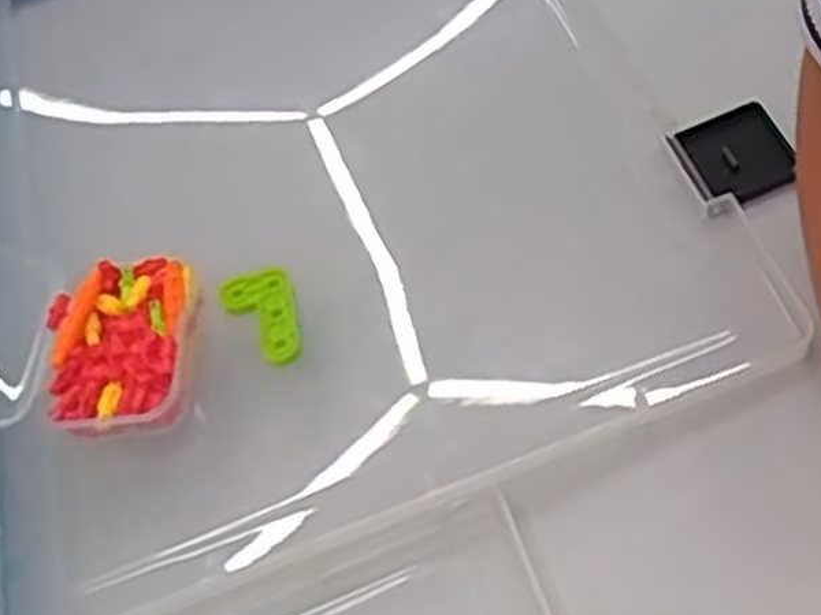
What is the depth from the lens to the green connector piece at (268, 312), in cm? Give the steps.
Opposite edges: (250, 271), (279, 366)
Physical size across the view ≈ 3.4 cm
Size in pixels = sqrt((279 - 250)^2 + (366 - 271)^2) = 99 px
Focal length ≈ 1060 px
Depth = focal length * physical size / size in pixels = 1060 * 3.4 / 99 = 36.4 cm
